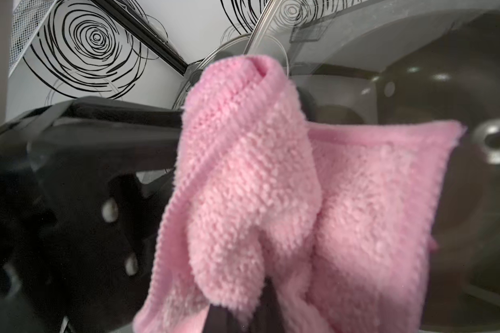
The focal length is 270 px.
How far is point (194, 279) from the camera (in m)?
0.08
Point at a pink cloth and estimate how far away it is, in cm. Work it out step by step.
Location: (303, 203)
Endpoints: (168, 205), (427, 266)
Apparent size = √((427 − 168)² + (266 − 205)²) = 266 px
Actual size ≈ 7.8 cm
Distance = focal length × actual size ÷ apparent size = 270 × 7.8 ÷ 266 = 7.9 cm
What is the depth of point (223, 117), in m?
0.08
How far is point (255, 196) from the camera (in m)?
0.07
